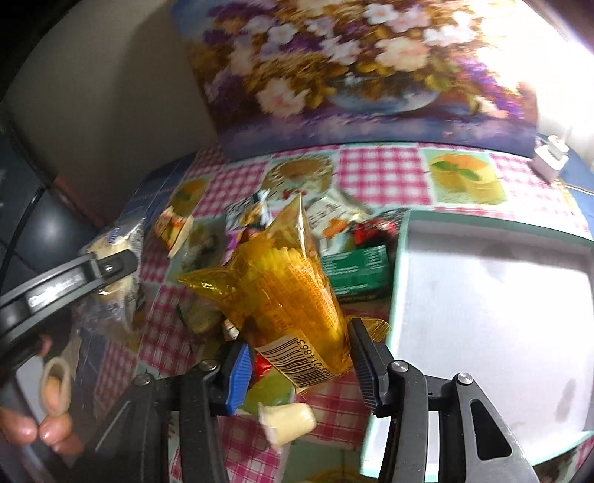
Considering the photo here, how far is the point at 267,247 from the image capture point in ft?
0.31

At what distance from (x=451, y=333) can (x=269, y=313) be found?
6.32 inches

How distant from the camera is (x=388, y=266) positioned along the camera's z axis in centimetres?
18.6

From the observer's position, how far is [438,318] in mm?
168

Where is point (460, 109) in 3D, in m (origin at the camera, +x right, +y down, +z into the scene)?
(0.238, -0.226, 0.219)

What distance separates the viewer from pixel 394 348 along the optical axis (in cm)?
16.4

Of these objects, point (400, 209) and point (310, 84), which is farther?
point (310, 84)

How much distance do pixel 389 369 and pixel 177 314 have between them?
0.916 ft

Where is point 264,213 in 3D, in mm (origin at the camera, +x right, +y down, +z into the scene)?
(-43, -58, 268)

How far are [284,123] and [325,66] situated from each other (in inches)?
4.85

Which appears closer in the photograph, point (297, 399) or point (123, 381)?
point (297, 399)

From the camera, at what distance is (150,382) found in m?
0.06

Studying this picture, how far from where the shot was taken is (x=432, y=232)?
205 mm

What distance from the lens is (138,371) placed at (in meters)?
0.24

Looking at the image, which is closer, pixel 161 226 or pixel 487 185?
pixel 487 185

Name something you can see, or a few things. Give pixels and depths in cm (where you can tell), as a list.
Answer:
- yellow corn packet (286, 294): 9.4 cm
- green box (356, 275): 19.2 cm
- small pale jelly cup (288, 422): 14.0 cm
- white tray (494, 320)

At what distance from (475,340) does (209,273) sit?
0.21 metres

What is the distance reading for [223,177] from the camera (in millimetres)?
397
